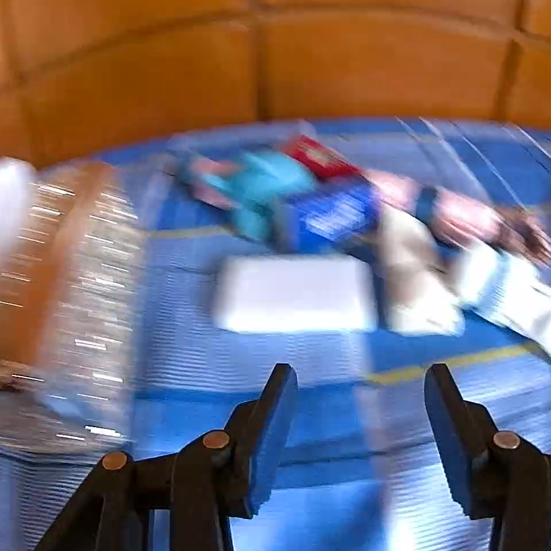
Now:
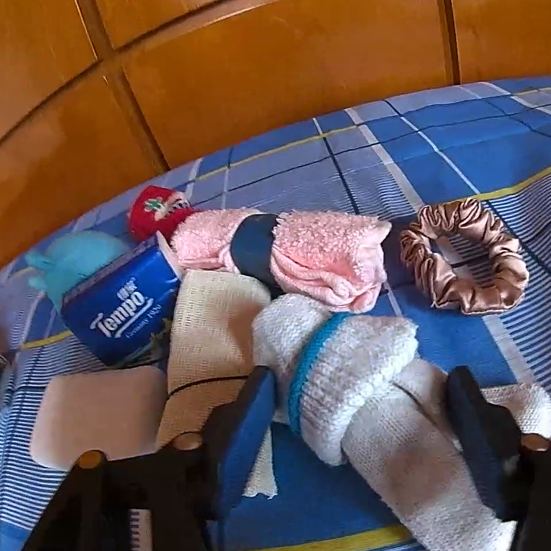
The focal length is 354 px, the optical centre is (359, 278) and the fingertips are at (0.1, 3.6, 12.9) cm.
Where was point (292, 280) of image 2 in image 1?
[454, 227]
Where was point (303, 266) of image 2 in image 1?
[464, 222]
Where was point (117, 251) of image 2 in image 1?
[305, 176]
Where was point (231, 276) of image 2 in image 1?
[411, 217]
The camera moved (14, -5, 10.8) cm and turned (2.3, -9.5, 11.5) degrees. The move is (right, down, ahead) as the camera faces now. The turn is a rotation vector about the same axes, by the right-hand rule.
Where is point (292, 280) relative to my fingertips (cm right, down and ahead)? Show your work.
In image 1: (454, 227)
Lens distortion: small
With the camera's turn undone = (454, 227) rotated by (-2.3, 9.5, -11.5) degrees = (508, 214)
Shift in x = 508 − 292 = 216 px
Pixels from centre = 508 − 359 = 149 px
Depth = (focal length × move right − pixels from centre × move ahead) / shift = (354 × 14 − 149 × 10.8) / 216 = (4956 − 1609.2) / 216 = 3346.8 / 216 = 15.5 cm
Right of the camera = (x − centre x) × depth / focal length = (292 − 359) × 15.5 / 354 = -2.9 cm
Down from the camera = (y − centre y) × depth / focal length = (280 − 278) × 15.5 / 354 = 0.1 cm
From the fingertips = (right, down, depth) − fingertips = (-2.9, 0.1, 15.5) − (0.1, 3.6, 12.9) = (-3.0, -3.5, 2.6) cm
Would closing now pinch that exact spot? no
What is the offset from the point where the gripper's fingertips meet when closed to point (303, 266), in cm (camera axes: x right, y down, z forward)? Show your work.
In image 1: (464, 222)
Lens distortion: small
With the camera's turn undone = (464, 222) rotated by (-2.3, 9.5, -11.5) degrees = (517, 206)
Shift in x = 517 − 303 = 214 px
Pixels from centre = 517 − 359 = 158 px
Depth = (focal length × move right − pixels from centre × move ahead) / shift = (354 × 14 − 158 × 10.8) / 214 = (4956 − 1706.4) / 214 = 3249.6 / 214 = 15.2 cm
Right of the camera = (x − centre x) × depth / focal length = (303 − 359) × 15.2 / 354 = -2.4 cm
Down from the camera = (y − centre y) × depth / focal length = (266 − 278) × 15.2 / 354 = -0.5 cm
From the fingertips = (right, down, depth) − fingertips = (-2.4, -0.5, 15.2) − (0.1, 3.6, 12.9) = (-2.5, -4.1, 2.3) cm
Would closing now pinch that exact spot? no
